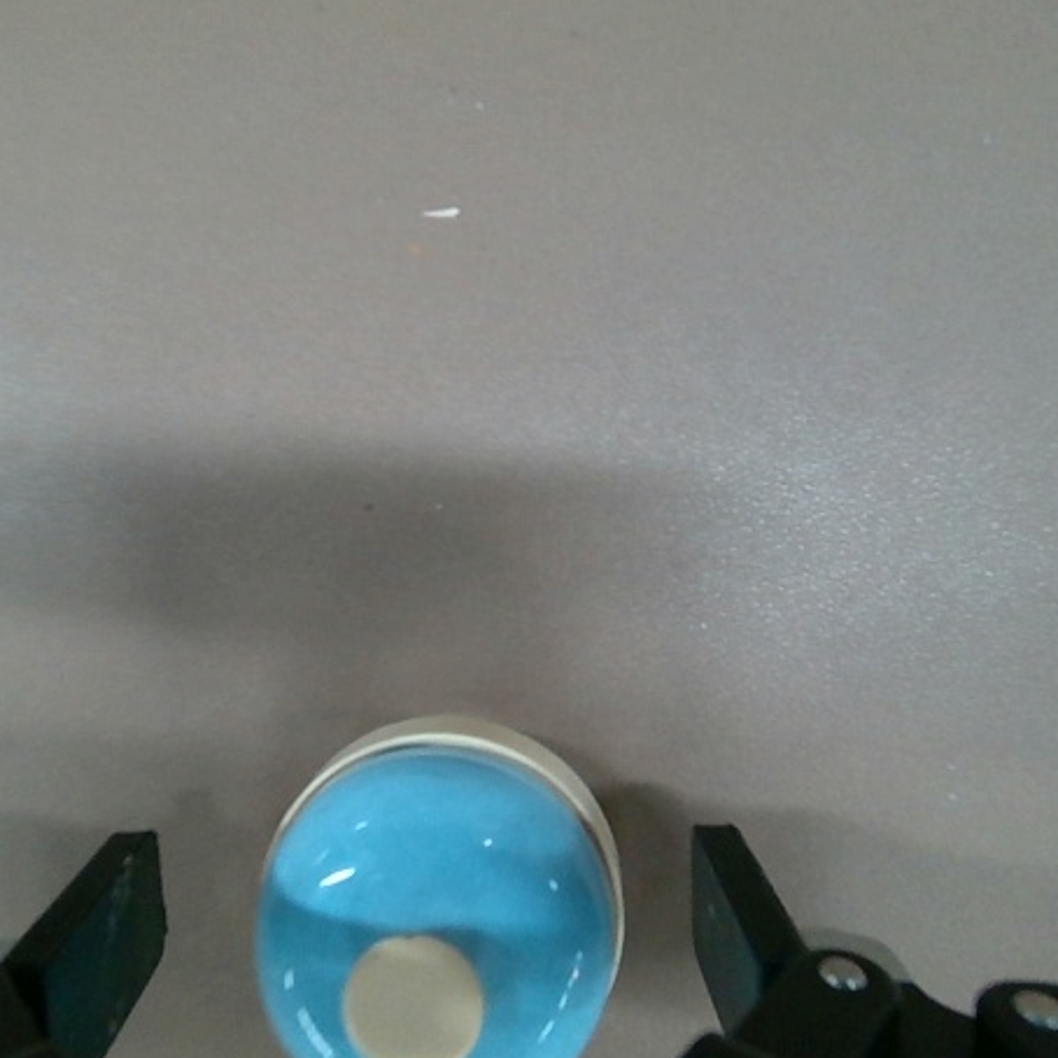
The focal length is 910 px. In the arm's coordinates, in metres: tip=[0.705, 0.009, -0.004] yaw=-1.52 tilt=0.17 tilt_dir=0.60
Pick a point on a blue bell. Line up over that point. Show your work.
Blue bell: pixel (441, 910)
Where the gripper would land: (426, 844)
Offset right in the picture ≈ 0.007 m
Offset up in the picture ≈ 0.001 m
Picture right, in the arm's axes = (cos(yaw), sin(yaw)) = (cos(-1.52), sin(-1.52)) = (0.051, -0.999)
Picture up, in the arm's axes = (-sin(yaw), cos(yaw)) = (0.999, 0.051)
Move = offset right × picture right + offset up × picture up = 0.007 × (0.051, -0.999) + 0.001 × (0.999, 0.051) = (0.001, -0.007) m
Goal = tip + move = (0.705, 0.009) + (0.001, -0.007) = (0.706, 0.002) m
Length of the move = √(0.001² + (-0.007)²) = 0.007 m
Lined up already (within 0.02 m)? 0.007 < 0.02, so yes
